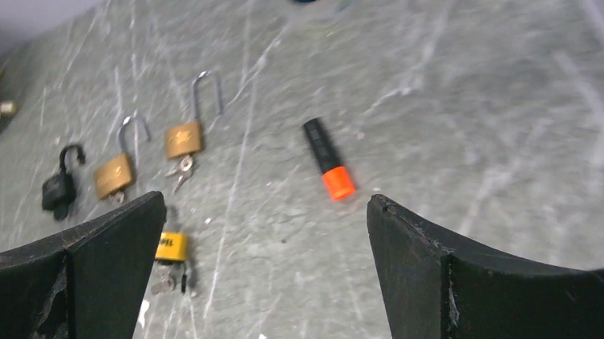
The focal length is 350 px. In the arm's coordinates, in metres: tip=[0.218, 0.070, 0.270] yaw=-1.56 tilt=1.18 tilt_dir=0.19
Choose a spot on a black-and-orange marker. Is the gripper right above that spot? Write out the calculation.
Black-and-orange marker: pixel (339, 186)
Where the gripper would land: (369, 235)
Error right in the image ≈ -0.026 m
Error up in the image ≈ 0.054 m
Image right, in the arm's axes = (cos(yaw), sin(yaw)) = (cos(-1.56), sin(-1.56)) = (0.011, -1.000)
Image up, in the arm's axes = (-sin(yaw), cos(yaw)) = (1.000, 0.011)
Move = error right * image right + error up * image up = -0.026 * (0.011, -1.000) + 0.054 * (1.000, 0.011) = (0.054, 0.027) m
New position = tip + move = (0.218, 0.070) + (0.054, 0.027) = (0.272, 0.097) m
Length of the move = sqrt(0.054^2 + 0.027^2) = 0.060 m
Lined up (within 0.02 m)? 0.060 >= 0.02, so no
